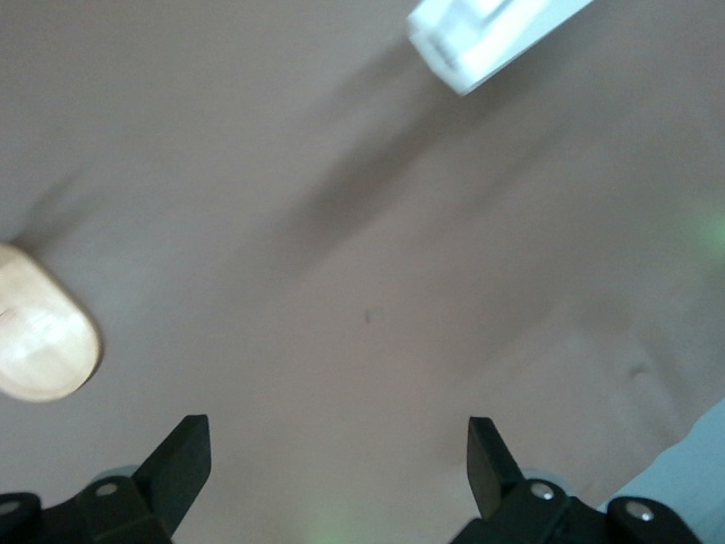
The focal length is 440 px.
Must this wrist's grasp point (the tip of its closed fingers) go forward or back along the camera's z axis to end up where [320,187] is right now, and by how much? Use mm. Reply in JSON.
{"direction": "forward", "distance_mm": 420}

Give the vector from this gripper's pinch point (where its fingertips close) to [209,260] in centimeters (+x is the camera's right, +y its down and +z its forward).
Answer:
(-19.6, -8.4, 41.2)

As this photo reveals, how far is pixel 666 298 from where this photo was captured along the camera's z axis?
692mm

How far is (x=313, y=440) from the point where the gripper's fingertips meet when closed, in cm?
50.9

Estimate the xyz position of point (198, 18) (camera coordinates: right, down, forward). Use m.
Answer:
(-0.204, -0.315, 0.532)

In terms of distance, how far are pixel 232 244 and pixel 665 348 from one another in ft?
2.275

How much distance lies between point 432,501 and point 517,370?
9.66 inches

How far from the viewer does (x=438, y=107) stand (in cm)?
59.1

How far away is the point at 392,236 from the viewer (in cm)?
60.9

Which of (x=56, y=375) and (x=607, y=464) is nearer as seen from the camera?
(x=56, y=375)

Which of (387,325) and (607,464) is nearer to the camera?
(387,325)

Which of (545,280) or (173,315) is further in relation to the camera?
(545,280)

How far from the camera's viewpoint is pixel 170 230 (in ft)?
1.849

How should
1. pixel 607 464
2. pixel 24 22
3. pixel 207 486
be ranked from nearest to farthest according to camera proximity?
1. pixel 24 22
2. pixel 207 486
3. pixel 607 464

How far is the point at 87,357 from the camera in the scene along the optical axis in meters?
0.562

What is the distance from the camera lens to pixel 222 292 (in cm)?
58.5

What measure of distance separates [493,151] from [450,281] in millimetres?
192

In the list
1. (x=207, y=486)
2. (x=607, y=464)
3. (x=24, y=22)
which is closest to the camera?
(x=24, y=22)

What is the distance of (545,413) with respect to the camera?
0.690 meters

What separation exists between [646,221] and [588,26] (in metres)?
0.295

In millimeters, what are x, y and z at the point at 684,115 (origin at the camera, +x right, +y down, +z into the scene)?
(474, -241, 648)

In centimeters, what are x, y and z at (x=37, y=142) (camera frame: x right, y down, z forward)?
(-39.6, -16.3, 52.5)

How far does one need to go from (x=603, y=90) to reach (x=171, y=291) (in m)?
0.662

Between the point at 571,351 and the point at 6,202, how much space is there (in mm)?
800

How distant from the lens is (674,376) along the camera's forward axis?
28.31 inches

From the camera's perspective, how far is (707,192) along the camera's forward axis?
0.673 meters

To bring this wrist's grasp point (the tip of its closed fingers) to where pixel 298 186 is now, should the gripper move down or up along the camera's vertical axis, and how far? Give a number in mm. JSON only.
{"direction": "up", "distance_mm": 182}
